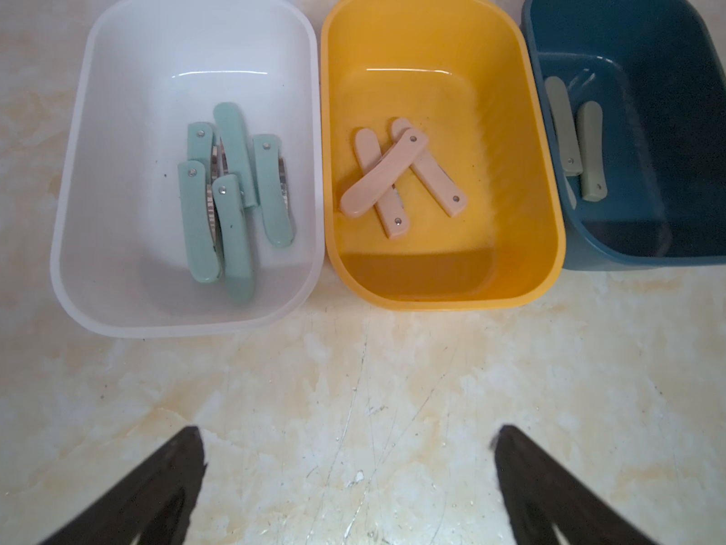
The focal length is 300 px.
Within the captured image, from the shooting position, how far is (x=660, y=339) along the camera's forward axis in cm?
28.1

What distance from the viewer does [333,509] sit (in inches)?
8.64

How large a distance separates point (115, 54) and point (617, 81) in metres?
0.470

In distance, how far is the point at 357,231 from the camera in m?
0.264

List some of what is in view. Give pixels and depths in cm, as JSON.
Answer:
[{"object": "yellow box", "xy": [520, 165], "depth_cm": 25.0}, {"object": "white box", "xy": [67, 189], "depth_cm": 17.9}]

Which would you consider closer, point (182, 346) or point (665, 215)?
point (182, 346)

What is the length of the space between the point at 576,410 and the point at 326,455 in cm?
20.3

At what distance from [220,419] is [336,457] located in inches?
3.54

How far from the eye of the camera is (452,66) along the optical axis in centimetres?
30.4

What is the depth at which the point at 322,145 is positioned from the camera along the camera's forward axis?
0.208 m

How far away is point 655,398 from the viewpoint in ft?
0.883

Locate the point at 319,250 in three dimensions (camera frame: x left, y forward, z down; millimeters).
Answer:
(28, 192, -13)

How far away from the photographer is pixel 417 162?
0.902ft

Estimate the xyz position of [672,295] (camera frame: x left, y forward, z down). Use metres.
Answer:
(-0.277, 0.292, 0.020)

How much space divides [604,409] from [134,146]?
0.436m

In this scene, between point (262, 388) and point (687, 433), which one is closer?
point (262, 388)

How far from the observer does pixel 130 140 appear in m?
0.236
